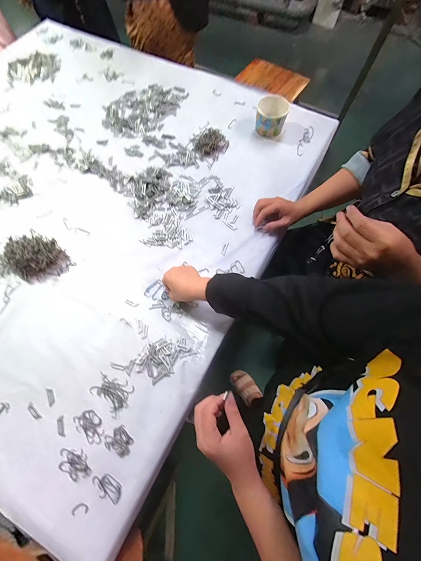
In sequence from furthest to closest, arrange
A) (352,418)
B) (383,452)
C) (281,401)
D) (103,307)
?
(103,307)
(281,401)
(352,418)
(383,452)

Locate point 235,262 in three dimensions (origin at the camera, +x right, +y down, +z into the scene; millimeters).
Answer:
(60, -43, 596)

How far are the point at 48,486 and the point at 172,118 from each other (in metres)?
0.964

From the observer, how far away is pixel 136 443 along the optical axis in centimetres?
46.1

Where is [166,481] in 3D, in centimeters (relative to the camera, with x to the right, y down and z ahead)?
(-17.5, 81.0, 99.3)

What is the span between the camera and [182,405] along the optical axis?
0.485 m

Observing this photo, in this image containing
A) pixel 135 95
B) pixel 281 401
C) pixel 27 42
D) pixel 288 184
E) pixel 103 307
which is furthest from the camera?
pixel 27 42

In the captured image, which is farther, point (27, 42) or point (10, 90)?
point (27, 42)

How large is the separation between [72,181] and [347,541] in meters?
0.850

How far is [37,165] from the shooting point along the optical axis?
2.374ft

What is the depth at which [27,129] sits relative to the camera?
2.543 feet

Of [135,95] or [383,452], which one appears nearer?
[383,452]

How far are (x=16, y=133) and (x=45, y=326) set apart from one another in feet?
2.151

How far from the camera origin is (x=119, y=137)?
2.483ft

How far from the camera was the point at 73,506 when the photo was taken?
427 millimetres

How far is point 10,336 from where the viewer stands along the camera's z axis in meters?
0.536

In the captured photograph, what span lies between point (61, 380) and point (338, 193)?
0.770m

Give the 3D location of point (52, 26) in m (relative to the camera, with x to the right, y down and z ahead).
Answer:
(-0.635, -1.022, 0.994)

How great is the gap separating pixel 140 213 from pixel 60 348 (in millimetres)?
368

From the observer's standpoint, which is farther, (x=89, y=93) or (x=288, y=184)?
(x=89, y=93)

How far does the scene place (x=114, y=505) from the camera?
0.426 m

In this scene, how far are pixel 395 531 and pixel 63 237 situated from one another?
2.417 ft

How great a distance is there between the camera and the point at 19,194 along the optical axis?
676mm
